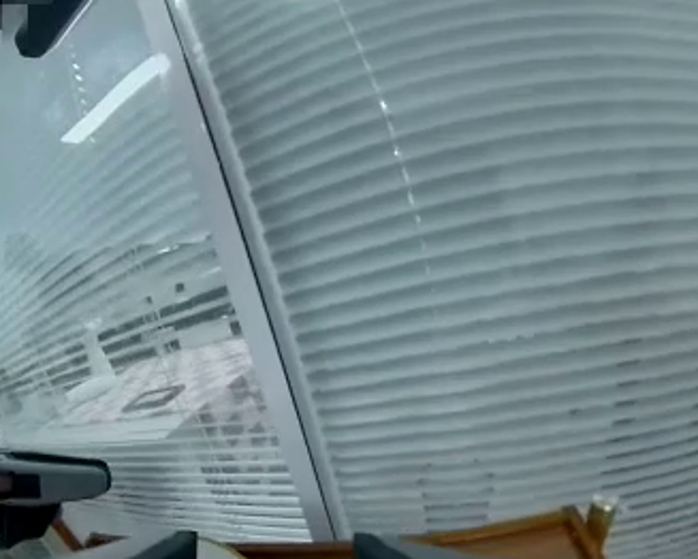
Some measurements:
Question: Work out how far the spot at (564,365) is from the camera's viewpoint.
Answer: That's 31 cm.

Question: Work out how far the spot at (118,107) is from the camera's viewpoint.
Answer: That's 36 cm.

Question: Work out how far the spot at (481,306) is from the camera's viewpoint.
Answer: That's 32 cm.

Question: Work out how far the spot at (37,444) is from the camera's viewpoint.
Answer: That's 49 cm.

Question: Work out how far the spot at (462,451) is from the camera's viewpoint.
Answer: That's 33 cm.

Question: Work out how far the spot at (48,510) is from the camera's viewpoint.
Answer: That's 14 cm.

